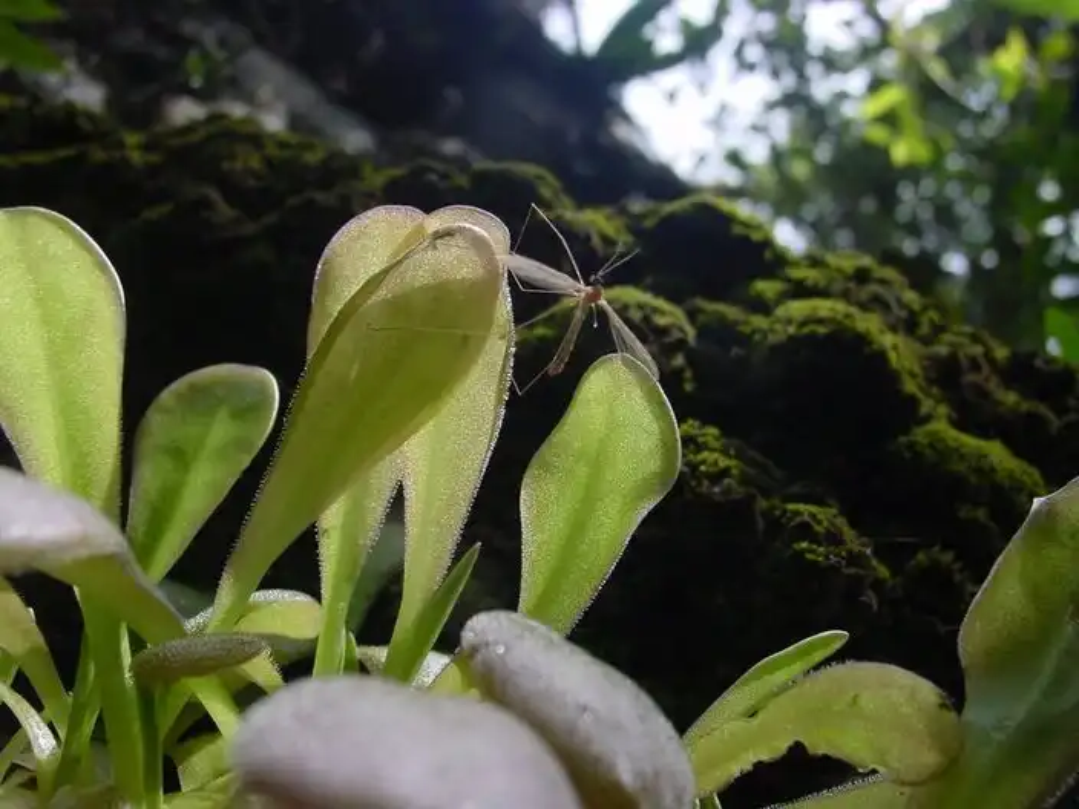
How far away from the viewer does the point at (396, 363) sit? (in millimeters) No need to be exact. Digits only.
Answer:
217
Tell me the distance from the viewpoint to the point at (78, 293). (in millimeters) No need to be exact. Digits only.
Answer:
227
What's the distance from my viewpoint to the butterwort leaf seen at (368, 391)? (in millimeters) No need to be exact. Digits only.
Answer:
218
Judging from the image, how far is the curled leaf seen at (842, 727) from the butterwort leaf seen at (368, 391)? (in millimeters) No need to be exact. Digits only.
Answer:
74
How much distance lies between the point at (811, 553) and the pale green leaf seen at (448, 463), point to point? (in millimeters) No need to be exact. Digits only.
Answer:
71
I'd like the distance from the camera to the pale green leaf seen at (448, 463). (in millimeters) No need to be exact. Digits only.
Answer:
231
From the camera, how far is the curled leaf seen at (842, 727)? (in millimeters) No need to be exact. Digits only.
Answer:
201
